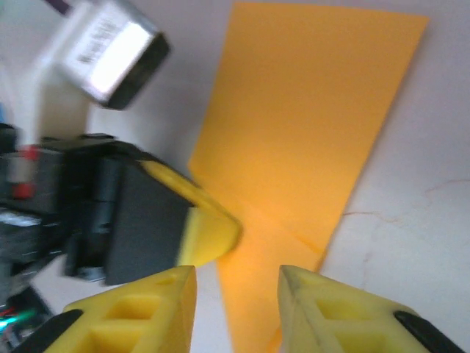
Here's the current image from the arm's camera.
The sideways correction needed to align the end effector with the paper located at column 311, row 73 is 3.5 cm to the right.
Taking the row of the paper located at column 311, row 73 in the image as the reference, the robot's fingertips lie below it.
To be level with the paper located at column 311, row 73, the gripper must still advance 7.7 cm.
